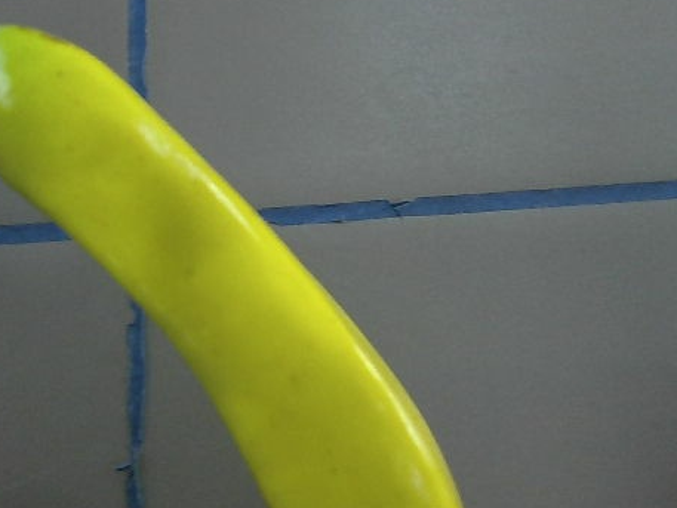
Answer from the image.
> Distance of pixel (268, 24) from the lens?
Approx. 0.374 m.
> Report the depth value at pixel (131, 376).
Approx. 0.314 m.
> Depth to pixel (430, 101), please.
Approx. 0.364 m.
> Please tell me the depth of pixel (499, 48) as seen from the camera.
Approx. 0.376 m.
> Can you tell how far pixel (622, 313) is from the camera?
Approx. 0.335 m.
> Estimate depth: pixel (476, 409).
Approx. 0.319 m.
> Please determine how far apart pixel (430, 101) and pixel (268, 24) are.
Approx. 0.100 m.
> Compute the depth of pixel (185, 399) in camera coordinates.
Approx. 0.313 m.
